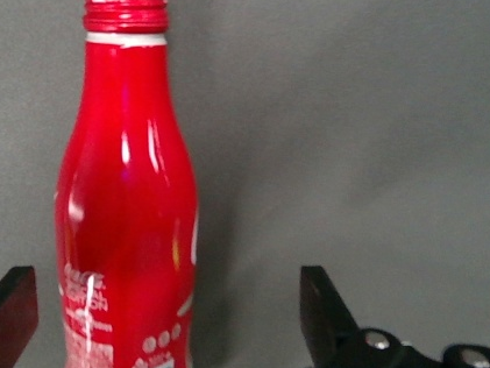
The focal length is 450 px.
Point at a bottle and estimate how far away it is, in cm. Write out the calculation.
Pixel: (125, 178)
Opposite edges: (57, 187), (196, 187)
Size in the image = 196 - 57 = 139 px
Actual size ≈ 4.4 cm
Distance from the camera = focal length * actual size / size in the image = 450 * 4.4 / 139 = 14.2 cm
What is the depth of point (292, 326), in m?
0.20
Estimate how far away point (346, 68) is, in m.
0.18
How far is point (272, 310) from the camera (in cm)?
20.0
